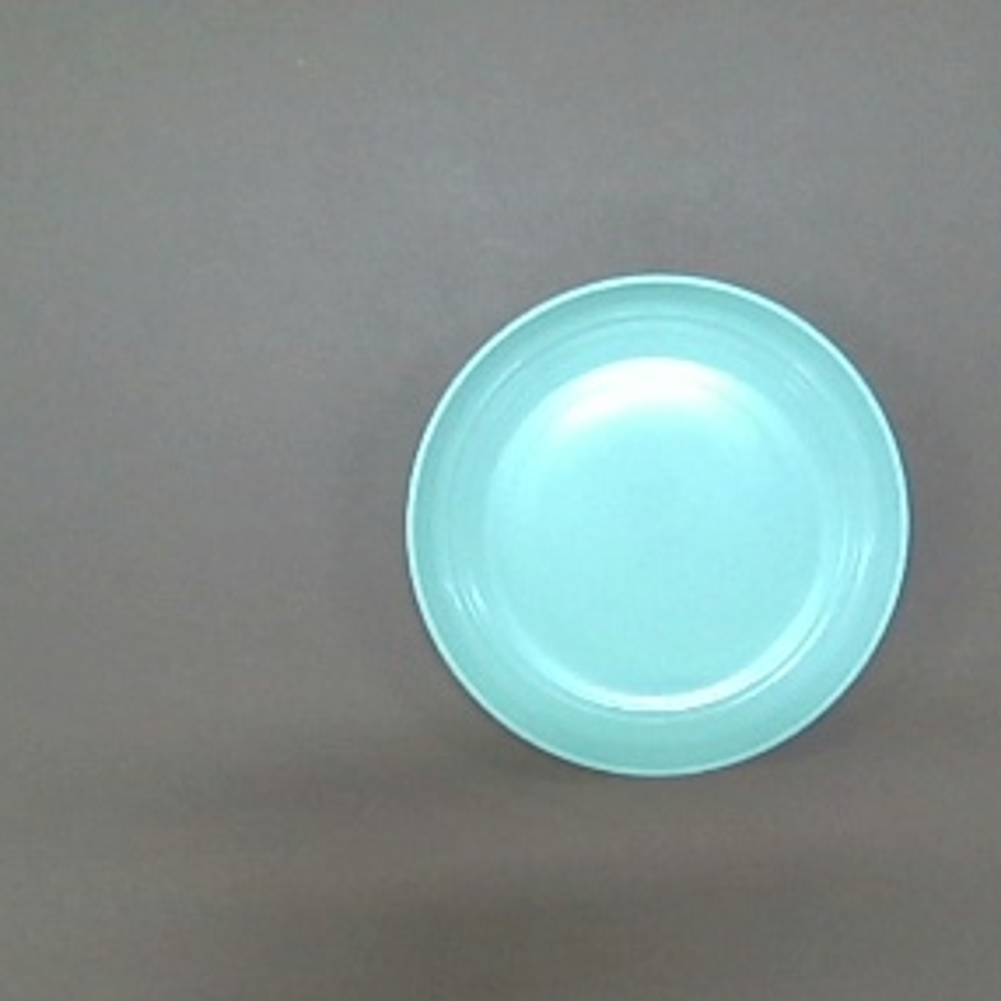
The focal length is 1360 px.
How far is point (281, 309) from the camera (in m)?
0.545
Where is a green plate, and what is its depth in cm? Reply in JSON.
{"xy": [656, 488], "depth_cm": 55.0}
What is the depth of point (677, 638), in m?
0.558
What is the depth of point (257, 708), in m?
0.568
